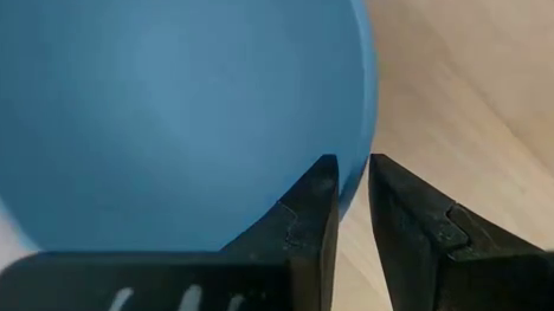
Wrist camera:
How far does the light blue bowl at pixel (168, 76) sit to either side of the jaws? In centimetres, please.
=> Left: 7.5 centimetres.
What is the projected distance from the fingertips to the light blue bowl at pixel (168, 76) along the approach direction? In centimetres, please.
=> 5.7 centimetres.
